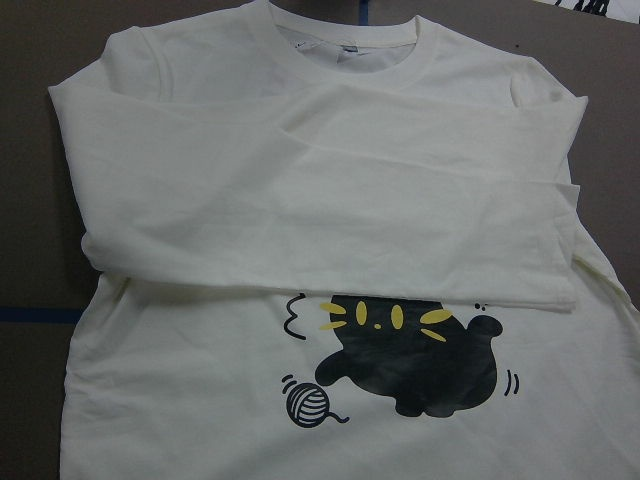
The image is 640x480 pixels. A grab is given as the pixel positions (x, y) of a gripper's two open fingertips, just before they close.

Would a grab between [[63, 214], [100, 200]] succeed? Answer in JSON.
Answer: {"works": true}

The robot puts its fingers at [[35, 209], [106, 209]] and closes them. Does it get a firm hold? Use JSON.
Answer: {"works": false, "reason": "slips"}

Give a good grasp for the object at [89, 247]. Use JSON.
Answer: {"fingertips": [[53, 231], [124, 229]]}

